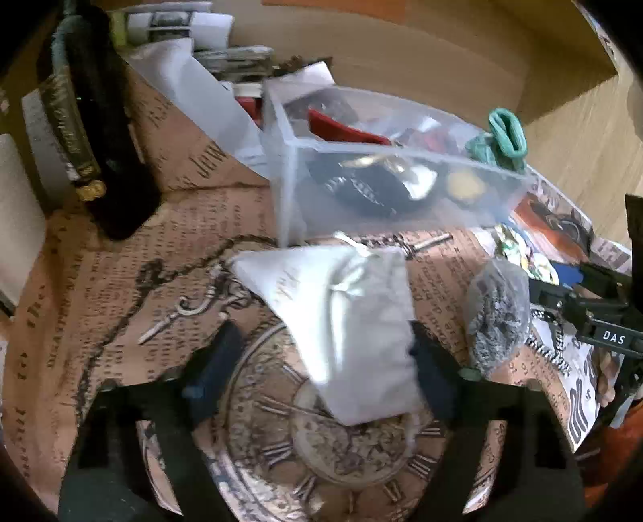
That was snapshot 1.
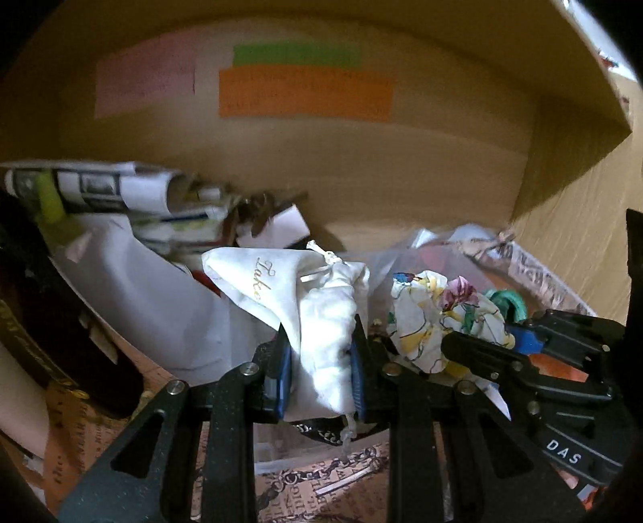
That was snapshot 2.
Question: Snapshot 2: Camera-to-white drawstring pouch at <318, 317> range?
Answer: roughly 10.2 cm

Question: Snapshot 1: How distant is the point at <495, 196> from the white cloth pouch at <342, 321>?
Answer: roughly 18.4 cm

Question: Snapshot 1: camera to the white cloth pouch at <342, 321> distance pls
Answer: roughly 11.5 cm

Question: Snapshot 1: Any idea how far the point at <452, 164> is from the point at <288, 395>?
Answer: roughly 16.4 cm

